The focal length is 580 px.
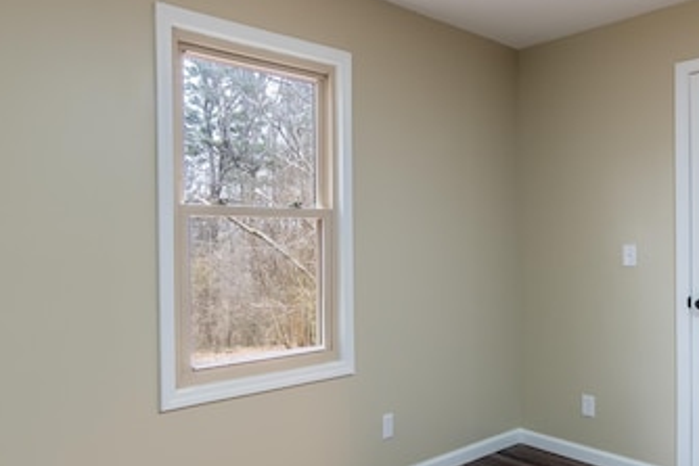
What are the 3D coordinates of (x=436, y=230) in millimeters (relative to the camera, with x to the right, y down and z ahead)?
(486, -8, 3330)

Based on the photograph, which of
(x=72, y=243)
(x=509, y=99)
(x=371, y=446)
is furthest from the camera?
(x=509, y=99)

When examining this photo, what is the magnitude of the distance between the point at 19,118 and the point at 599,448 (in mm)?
3397

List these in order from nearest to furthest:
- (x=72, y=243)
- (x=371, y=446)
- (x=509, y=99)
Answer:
(x=72, y=243)
(x=371, y=446)
(x=509, y=99)

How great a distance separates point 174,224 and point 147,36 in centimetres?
73

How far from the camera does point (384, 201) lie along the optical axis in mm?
3056

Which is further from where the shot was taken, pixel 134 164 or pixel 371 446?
pixel 371 446

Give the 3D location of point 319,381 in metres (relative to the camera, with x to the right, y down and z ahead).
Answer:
(-0.15, 0.71, 2.75)

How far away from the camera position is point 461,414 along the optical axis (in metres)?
3.46

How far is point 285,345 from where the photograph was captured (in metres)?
2.72

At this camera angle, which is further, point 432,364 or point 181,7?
point 432,364

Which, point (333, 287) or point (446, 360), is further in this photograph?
point (446, 360)

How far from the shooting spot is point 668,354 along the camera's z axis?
3174mm

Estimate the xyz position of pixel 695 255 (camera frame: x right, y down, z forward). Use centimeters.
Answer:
(179, 12, 308)

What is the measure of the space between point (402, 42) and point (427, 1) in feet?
0.79

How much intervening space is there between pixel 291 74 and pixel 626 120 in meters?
1.92

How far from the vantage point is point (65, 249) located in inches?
79.6

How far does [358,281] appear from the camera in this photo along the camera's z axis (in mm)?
2933

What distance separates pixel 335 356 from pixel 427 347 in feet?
2.14

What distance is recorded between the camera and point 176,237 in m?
2.30

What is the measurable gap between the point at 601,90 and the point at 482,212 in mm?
964

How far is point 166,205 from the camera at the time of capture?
7.39 feet

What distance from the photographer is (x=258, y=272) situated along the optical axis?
263 cm
